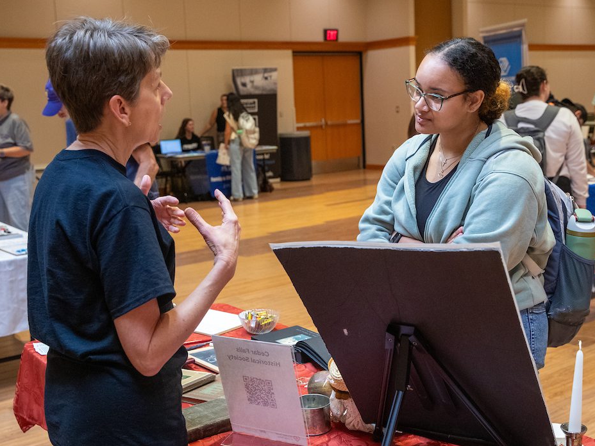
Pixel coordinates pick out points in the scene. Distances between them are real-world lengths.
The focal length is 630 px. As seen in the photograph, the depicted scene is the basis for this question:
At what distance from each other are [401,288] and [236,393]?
0.55 metres

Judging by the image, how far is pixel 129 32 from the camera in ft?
3.35

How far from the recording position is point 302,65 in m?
13.0

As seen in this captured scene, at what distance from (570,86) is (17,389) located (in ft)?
51.6

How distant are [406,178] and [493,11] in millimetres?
13717

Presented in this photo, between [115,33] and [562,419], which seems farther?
[562,419]

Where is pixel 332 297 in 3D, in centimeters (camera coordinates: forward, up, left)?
(104, -12, -6)

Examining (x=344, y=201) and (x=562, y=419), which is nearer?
(x=562, y=419)

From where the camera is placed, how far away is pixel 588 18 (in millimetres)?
15518

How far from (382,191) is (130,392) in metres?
0.91

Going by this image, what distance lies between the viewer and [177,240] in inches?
281

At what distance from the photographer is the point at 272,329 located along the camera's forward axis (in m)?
2.08

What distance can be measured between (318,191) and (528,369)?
9.73 metres

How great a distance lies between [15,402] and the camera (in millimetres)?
2194

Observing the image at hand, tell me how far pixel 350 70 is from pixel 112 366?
1316 centimetres

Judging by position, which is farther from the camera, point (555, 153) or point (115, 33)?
point (555, 153)

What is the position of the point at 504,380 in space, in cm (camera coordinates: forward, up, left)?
(99, -25, -33)

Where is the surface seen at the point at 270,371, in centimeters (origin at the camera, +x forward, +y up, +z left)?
(125, -29, 5)

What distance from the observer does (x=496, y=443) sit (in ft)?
3.63

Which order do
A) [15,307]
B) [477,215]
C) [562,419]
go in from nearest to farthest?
[477,215] < [562,419] < [15,307]

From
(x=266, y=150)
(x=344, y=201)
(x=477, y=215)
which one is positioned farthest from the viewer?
(x=266, y=150)

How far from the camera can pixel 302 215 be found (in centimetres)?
820

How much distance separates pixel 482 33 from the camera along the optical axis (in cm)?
677
